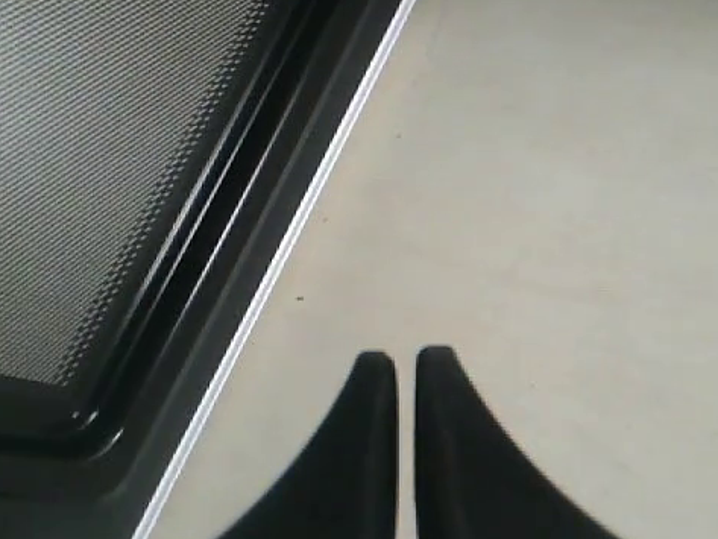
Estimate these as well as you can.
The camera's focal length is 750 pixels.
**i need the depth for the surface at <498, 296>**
13.3 inches

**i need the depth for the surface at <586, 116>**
13.6 inches

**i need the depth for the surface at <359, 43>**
14.5 inches

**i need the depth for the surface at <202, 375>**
14.4 inches

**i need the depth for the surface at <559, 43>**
14.4 inches

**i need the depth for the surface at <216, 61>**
12.9 inches

